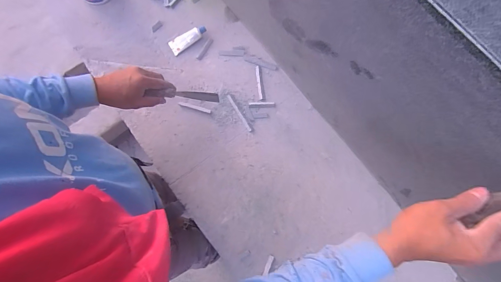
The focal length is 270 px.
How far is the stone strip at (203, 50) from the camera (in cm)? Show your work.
Edges: (211, 38), (198, 60)
True size: about 7.0 cm
Apparent size = sqrt((211 - 198)^2 + (60 - 38)^2) = 26 px
Distance = focal length * true size / apparent size = 270 * 7.0 / 26 = 72.7 cm
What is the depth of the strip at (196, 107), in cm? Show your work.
Edges: (177, 102), (211, 112)
True size: about 9.3 cm
Apparent size = sqrt((211 - 177)^2 + (112 - 102)^2) = 35 px
Distance = focal length * true size / apparent size = 270 * 9.3 / 35 = 71.7 cm
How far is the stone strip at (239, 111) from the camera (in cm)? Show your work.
Edges: (227, 94), (252, 131)
True size: about 11.8 cm
Apparent size = sqrt((252 - 227)^2 + (131 - 94)^2) = 45 px
Distance = focal length * true size / apparent size = 270 * 11.8 / 45 = 70.8 cm
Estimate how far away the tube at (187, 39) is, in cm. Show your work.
Edges: (171, 49), (205, 28)
True size: about 11.3 cm
Apparent size = sqrt((205 - 171)^2 + (49 - 28)^2) = 40 px
Distance = focal length * true size / apparent size = 270 * 11.3 / 40 = 76.3 cm
